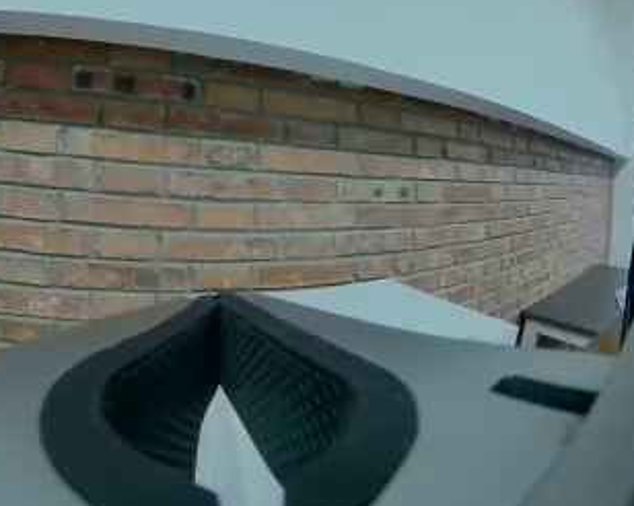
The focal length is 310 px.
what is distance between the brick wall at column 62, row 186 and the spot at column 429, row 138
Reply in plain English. Looks like 87.2cm.
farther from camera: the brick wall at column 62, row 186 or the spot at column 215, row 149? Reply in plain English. The farther one is the spot at column 215, row 149.
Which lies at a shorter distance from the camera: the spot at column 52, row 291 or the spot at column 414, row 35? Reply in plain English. That's the spot at column 52, row 291.
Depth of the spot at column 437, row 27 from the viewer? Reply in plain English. Around 60.7cm.
